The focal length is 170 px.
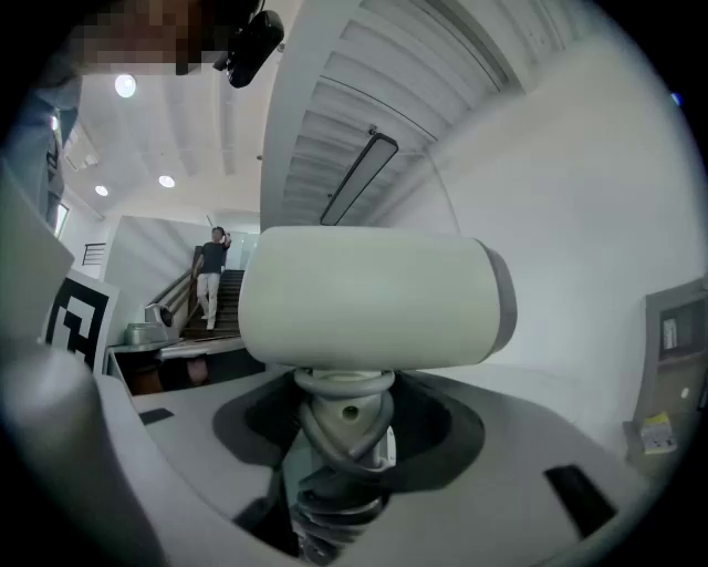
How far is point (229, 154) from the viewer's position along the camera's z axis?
8.389 ft

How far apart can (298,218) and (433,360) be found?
8.294 feet

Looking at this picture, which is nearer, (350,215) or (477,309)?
(477,309)

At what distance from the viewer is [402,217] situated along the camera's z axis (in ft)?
5.294

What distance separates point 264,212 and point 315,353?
208.0 cm

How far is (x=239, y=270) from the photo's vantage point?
4.494 meters

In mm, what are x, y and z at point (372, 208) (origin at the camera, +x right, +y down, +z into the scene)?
(235, -977, 2089)

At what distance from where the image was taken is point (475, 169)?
3.011ft

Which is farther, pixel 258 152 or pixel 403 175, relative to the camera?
pixel 258 152

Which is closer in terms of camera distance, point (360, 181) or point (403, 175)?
point (360, 181)

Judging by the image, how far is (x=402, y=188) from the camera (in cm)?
159.4

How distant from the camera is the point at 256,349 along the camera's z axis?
0.204 feet

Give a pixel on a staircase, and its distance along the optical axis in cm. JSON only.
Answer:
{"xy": [221, 317], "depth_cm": 249.4}

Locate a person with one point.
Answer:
(207, 272)

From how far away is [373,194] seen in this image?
74.84 inches

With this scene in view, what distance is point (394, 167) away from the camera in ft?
4.955

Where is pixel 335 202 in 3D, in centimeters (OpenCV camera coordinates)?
(-18.0, -77.9, 151.3)

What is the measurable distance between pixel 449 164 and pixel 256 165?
159.86 inches

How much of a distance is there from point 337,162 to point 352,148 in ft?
0.655
